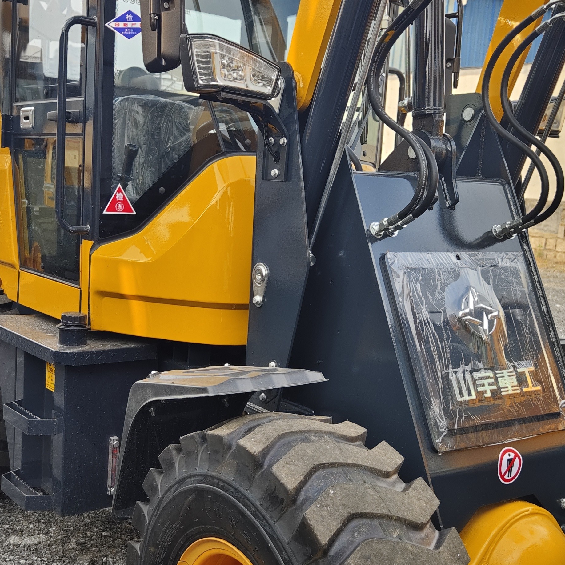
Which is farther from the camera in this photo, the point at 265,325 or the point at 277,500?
the point at 265,325

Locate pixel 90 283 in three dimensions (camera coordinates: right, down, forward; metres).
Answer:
(-0.76, 0.00, 3.30)

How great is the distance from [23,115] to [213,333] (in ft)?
5.23

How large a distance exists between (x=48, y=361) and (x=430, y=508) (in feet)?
5.64

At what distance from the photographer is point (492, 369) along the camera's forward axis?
8.71 ft

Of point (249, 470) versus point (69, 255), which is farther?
point (69, 255)

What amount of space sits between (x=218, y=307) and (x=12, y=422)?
3.79ft

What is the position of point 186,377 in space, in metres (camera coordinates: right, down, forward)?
(-0.29, 0.29, 2.57)

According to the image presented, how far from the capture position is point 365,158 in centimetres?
394

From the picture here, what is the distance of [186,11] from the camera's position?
318 cm

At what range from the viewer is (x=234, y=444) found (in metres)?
2.19

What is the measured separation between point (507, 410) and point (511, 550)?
16.8 inches

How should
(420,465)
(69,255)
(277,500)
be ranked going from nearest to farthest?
(277,500), (420,465), (69,255)

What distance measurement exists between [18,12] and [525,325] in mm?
2718

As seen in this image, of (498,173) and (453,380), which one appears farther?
(498,173)

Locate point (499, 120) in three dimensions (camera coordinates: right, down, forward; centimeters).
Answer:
(85, -63, 333)

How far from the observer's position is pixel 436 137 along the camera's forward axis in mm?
2836

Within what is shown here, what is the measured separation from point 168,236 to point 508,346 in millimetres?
1248

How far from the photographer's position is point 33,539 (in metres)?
3.84

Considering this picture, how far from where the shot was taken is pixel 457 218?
113 inches

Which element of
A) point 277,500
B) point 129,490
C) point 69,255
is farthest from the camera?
point 69,255

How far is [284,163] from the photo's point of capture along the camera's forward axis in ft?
8.95

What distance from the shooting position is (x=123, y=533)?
3948 mm
